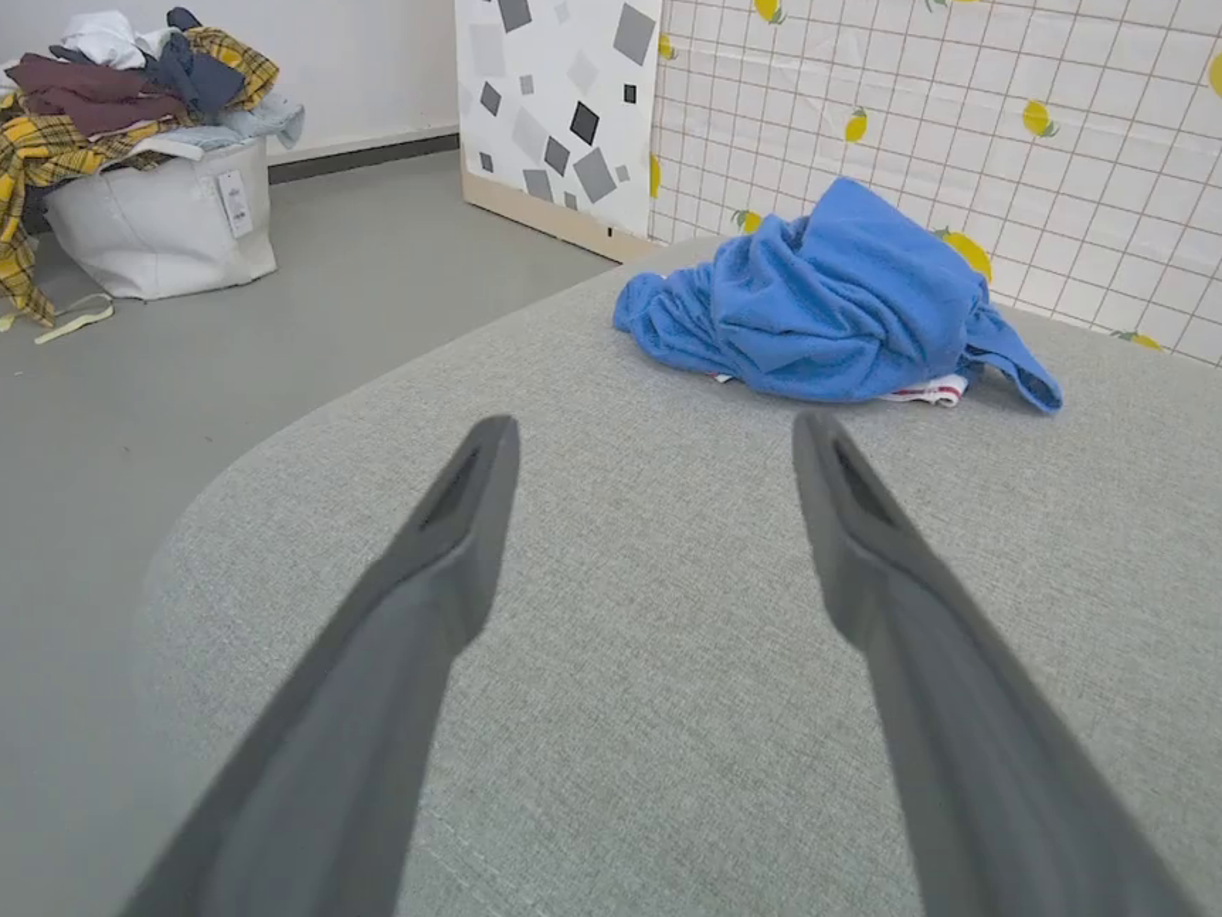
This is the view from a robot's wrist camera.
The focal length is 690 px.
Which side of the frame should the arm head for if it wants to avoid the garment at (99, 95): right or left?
Right.
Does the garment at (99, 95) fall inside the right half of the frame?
No.
